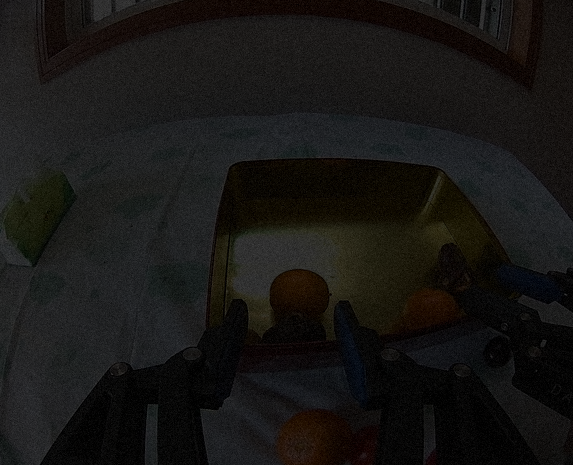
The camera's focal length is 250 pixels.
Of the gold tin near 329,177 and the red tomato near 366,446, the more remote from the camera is the gold tin.
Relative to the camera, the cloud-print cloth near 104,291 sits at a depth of 18.3 cm.
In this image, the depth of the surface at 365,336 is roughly 8.7 cm.
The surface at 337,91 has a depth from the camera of 53.4 cm.
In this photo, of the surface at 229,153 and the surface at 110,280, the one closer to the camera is the surface at 110,280.
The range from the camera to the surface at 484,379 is 12.8 cm.
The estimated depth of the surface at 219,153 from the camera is 35.1 cm.
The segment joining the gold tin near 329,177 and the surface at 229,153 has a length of 16.9 cm.
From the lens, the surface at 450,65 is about 45.0 cm away.
